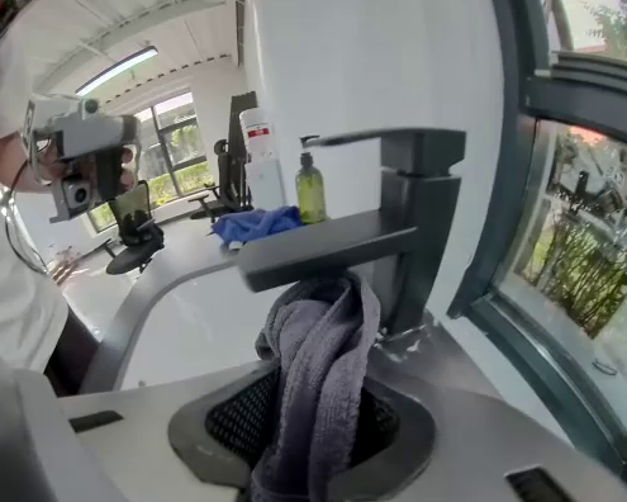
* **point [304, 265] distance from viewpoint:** 110 mm
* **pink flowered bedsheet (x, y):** pink flowered bedsheet not found
